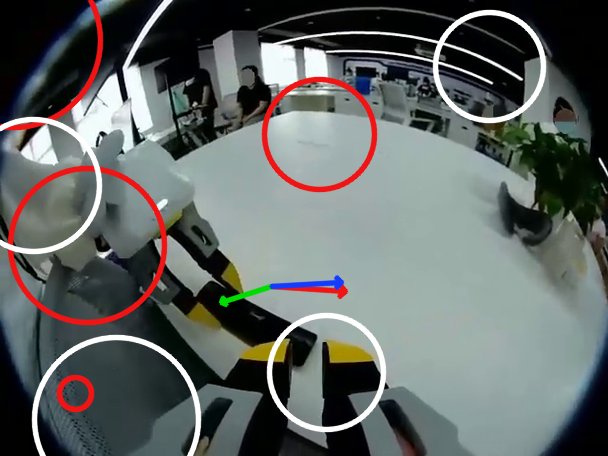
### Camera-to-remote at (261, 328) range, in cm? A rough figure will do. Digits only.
19

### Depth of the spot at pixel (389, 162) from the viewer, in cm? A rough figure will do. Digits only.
46

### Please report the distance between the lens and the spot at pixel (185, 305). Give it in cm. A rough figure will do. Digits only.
17

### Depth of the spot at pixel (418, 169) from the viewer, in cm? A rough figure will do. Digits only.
44

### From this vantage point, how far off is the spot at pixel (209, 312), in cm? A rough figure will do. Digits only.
19

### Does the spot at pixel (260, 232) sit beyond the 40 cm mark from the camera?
no

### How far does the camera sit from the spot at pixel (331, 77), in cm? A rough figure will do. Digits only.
387

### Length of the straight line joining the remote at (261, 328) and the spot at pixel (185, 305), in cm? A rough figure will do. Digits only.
8

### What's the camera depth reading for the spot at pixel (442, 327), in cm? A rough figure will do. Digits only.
18

